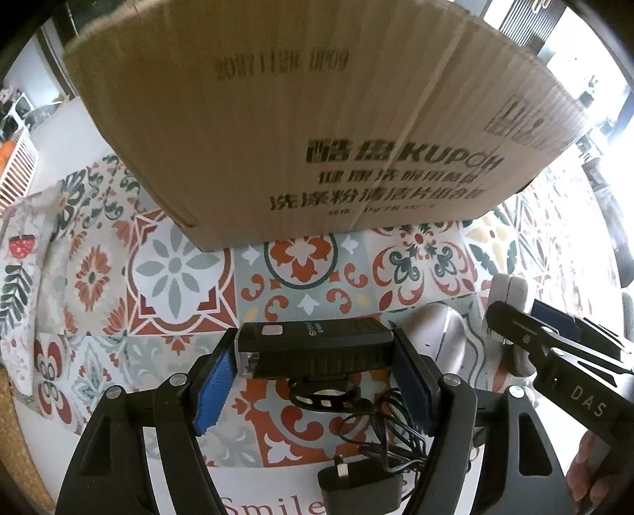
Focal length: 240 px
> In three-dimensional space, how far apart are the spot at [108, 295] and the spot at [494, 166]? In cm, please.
27.6
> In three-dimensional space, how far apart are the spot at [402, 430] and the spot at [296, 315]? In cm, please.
11.3
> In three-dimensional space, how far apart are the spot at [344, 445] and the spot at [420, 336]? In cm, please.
9.0
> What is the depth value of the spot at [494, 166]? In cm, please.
9.5
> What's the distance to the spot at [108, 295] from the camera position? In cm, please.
14.3
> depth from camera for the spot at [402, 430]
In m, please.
0.136
